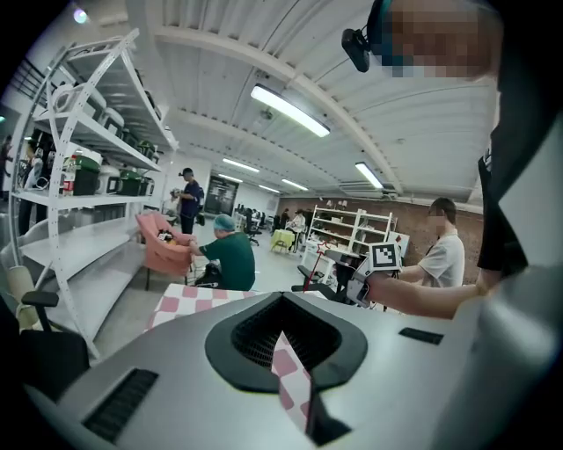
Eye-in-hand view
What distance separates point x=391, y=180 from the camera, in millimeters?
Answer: 2597 millimeters
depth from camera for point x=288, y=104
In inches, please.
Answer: 51.6 inches
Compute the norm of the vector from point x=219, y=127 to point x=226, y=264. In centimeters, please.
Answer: 305.3 centimeters
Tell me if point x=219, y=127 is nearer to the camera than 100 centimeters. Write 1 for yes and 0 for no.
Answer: 0
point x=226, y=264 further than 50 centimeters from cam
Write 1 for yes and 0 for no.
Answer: 1
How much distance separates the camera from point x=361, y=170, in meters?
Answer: 2.378 meters
